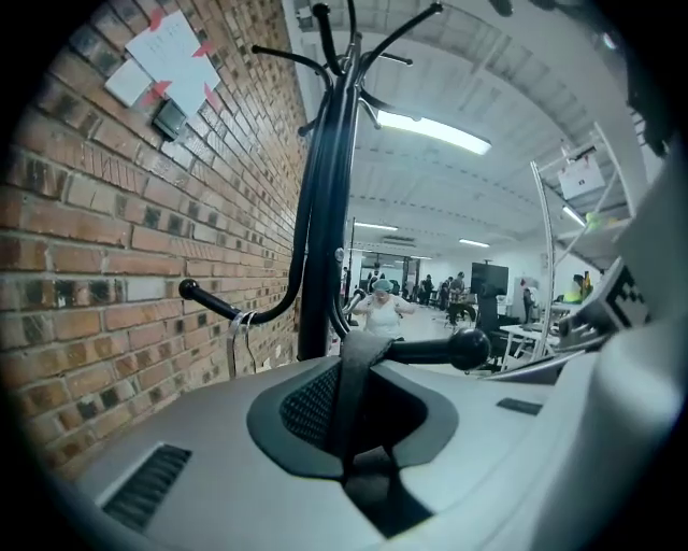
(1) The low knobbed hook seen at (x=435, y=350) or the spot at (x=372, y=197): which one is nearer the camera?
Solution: The low knobbed hook seen at (x=435, y=350)
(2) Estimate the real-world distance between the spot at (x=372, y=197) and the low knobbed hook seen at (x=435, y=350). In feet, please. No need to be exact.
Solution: ~11 feet
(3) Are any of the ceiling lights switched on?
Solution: Yes, they are on
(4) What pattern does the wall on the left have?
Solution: Rows of bricks
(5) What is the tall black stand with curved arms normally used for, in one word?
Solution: Hanging
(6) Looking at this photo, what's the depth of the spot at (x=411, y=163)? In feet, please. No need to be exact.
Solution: ~6 feet
